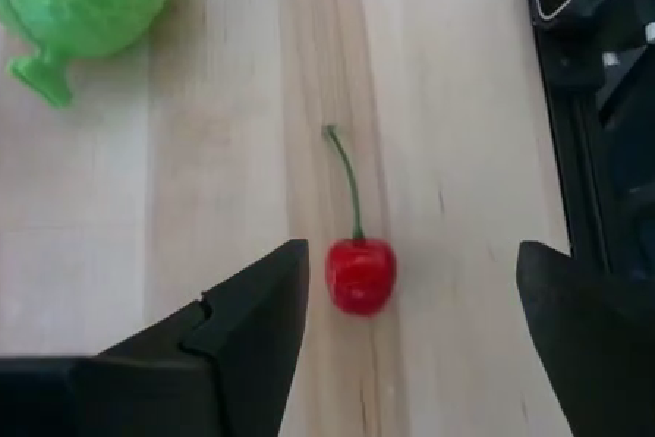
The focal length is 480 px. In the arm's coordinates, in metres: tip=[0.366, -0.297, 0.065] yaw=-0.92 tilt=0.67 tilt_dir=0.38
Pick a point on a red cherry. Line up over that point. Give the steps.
Red cherry: pixel (361, 277)
Spot straight below the gripper: (381, 274)
Gap right in the image ≈ -0.006 m
Gap up in the image ≈ -0.002 m
Image right, in the arm's axes = (cos(yaw), sin(yaw)) = (cos(-0.92), sin(-0.92)) = (0.606, -0.796)
Image up, in the arm's axes = (-sin(yaw), cos(yaw)) = (0.796, 0.606)
Move = gap right × image right + gap up × image up = -0.006 × (0.606, -0.796) + (-0.002) × (0.796, 0.606) = (-0.005, 0.004) m
New position = tip + move = (0.366, -0.297) + (-0.005, 0.004) = (0.361, -0.293) m
Length of the move = √((-0.005)² + 0.004²) = 0.006 m
Already lined up (within 0.02 m)? 0.006 < 0.02, so yes
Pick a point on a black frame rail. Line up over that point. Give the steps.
Black frame rail: pixel (588, 101)
Spot straight below the gripper: (381, 274)
Gap right in the image ≈ 0.079 m
Gap up in the image ≈ 0.064 m
Image right, in the arm's axes = (cos(yaw), sin(yaw)) = (cos(-0.92), sin(-0.92)) = (0.606, -0.796)
Image up, in the arm's axes = (-sin(yaw), cos(yaw)) = (0.796, 0.606)
Move = gap right × image right + gap up × image up = 0.079 × (0.606, -0.796) + 0.064 × (0.796, 0.606) = (0.099, -0.024) m
New position = tip + move = (0.366, -0.297) + (0.099, -0.024) = (0.465, -0.321) m
Length of the move = √(0.099² + (-0.024)²) = 0.102 m
Already lined up (within 0.02 m)? 0.102 ≥ 0.02, so no
